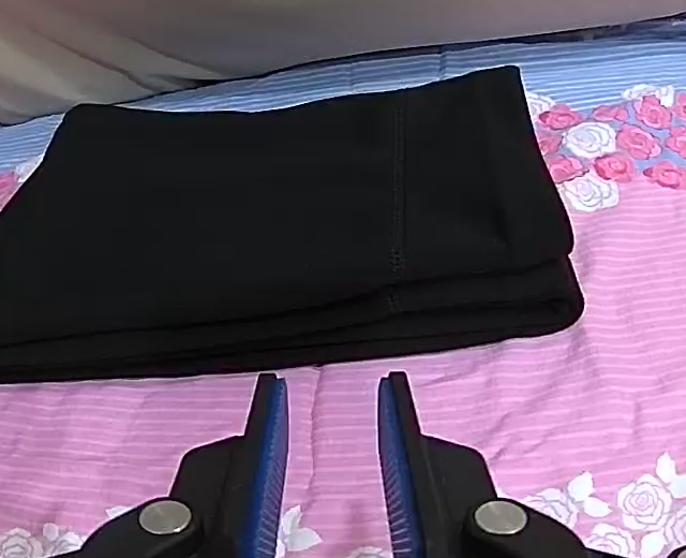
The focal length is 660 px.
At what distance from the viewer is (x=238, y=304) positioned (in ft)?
0.908

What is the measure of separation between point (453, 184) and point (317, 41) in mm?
226

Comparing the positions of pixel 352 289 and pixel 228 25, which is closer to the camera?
pixel 352 289

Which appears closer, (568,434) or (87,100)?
(568,434)

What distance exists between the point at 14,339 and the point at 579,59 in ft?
1.406

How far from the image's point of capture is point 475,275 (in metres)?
0.270

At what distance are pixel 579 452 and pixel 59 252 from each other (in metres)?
0.260

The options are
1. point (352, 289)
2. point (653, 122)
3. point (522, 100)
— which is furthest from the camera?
point (653, 122)

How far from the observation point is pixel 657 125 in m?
0.394

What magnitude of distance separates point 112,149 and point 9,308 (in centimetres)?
12.2

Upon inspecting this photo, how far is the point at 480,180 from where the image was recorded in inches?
11.52

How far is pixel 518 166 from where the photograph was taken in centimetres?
29.3

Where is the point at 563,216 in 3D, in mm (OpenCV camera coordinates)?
(94, -26, 269)

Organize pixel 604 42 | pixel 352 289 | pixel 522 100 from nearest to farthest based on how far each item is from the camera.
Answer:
pixel 352 289
pixel 522 100
pixel 604 42

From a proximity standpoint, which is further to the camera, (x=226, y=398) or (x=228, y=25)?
(x=228, y=25)

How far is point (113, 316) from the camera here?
286mm

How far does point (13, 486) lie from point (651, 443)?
0.258 metres

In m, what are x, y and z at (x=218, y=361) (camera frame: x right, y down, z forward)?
(-0.055, 0.037, 0.289)

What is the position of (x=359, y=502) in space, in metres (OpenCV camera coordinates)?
(0.006, 0.081, 0.230)

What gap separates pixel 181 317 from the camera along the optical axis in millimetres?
280

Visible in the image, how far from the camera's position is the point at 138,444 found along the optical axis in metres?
0.263

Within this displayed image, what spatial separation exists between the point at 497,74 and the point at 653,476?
0.230 meters

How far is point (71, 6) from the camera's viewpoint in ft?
1.434
